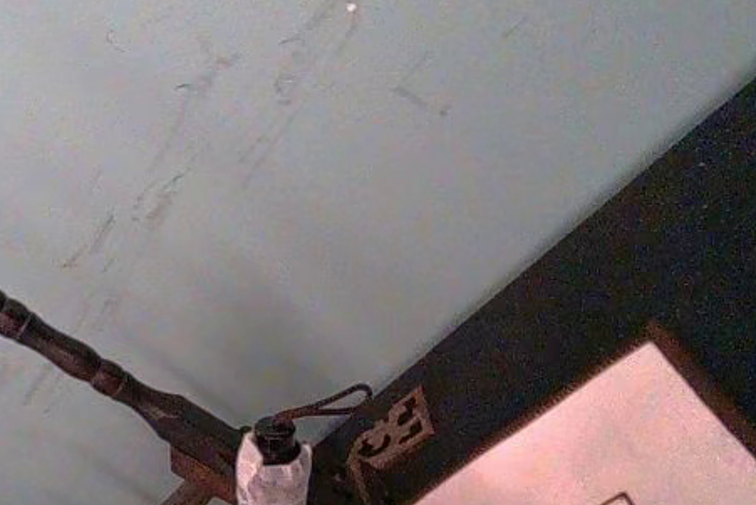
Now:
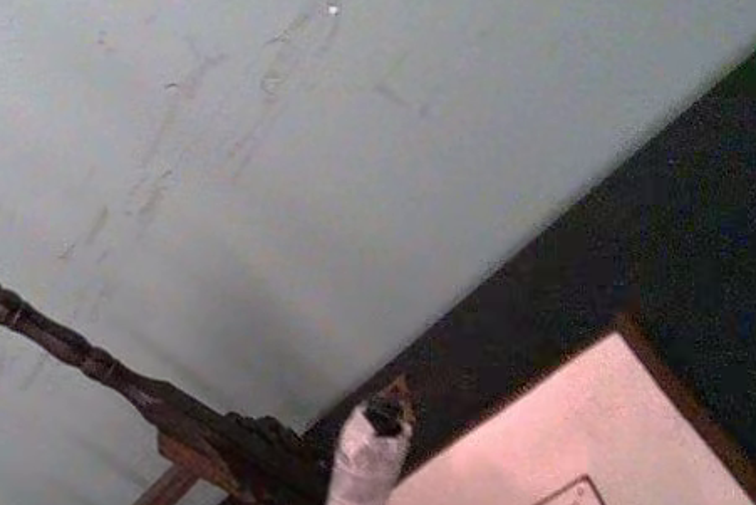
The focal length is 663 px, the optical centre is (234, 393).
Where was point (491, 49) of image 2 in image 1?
[514, 48]
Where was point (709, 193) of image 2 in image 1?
[745, 196]
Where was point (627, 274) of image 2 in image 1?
[659, 280]
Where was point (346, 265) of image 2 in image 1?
[360, 273]
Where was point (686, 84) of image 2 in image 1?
[715, 84]
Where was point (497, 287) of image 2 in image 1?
[517, 295]
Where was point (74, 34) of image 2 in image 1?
[81, 33]
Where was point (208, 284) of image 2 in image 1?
[218, 292]
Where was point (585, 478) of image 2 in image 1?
[623, 496]
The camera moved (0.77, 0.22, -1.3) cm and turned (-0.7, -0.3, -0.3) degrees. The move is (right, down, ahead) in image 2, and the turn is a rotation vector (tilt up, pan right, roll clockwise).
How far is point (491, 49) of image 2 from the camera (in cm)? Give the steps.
Same point in image 1: (514, 48)
Lens distortion: small
With the camera's turn undone = (514, 48) rotated by (0.7, 0.3, 0.3) degrees = (522, 38)
Shift in x = 522 − 491 = 31 px
Pixels from centre = 522 − 234 = 288 px
Depth = (focal length × move right − pixels from centre × move ahead) / shift = (663 × 0.77 − 288 × (-1.3)) / 31 = (510.51 − (-374.4)) / 31 = 884.91 / 31 = 28.5 cm
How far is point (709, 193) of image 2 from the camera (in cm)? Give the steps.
Same point in image 1: (745, 196)
Lens distortion: small
With the camera's turn undone = (745, 196) rotated by (0.7, 0.3, 0.3) degrees = (754, 189)
Shift in x = 754 − 709 = 45 px
Pixels from centre = 754 − 234 = 520 px
Depth = (focal length × move right − pixels from centre × move ahead) / shift = (663 × 0.77 − 520 × (-1.3)) / 45 = (510.51 − (-676)) / 45 = 1186.51 / 45 = 26.4 cm
